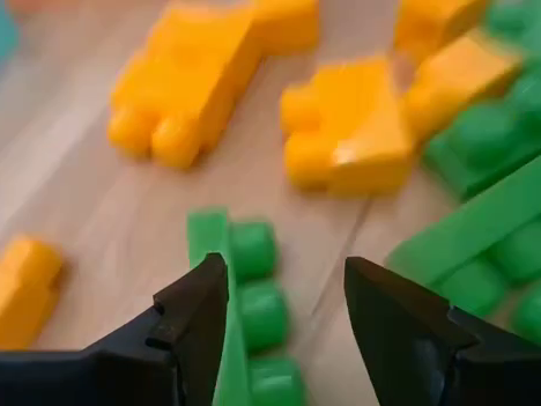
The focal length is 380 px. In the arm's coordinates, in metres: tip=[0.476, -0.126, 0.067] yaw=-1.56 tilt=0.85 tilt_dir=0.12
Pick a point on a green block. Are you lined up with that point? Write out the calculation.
Green block: pixel (262, 312)
Spot straight below the gripper: (287, 317)
Error right in the picture ≈ -0.010 m
Error up in the picture ≈ 0.001 m
Picture right, in the arm's axes = (cos(yaw), sin(yaw)) = (cos(-1.56), sin(-1.56)) = (0.011, -1.000)
Picture up, in the arm's axes = (-sin(yaw), cos(yaw)) = (1.000, 0.011)
Move = error right * picture right + error up * picture up = -0.010 * (0.011, -1.000) + 0.001 * (1.000, 0.011) = (0.001, 0.010) m
New position = tip + move = (0.476, -0.126) + (0.001, 0.010) = (0.477, -0.116) m
Length of the move = sqrt(0.001^2 + 0.010^2) = 0.010 m
Lined up (within 0.02 m)? 0.010 < 0.02, so yes
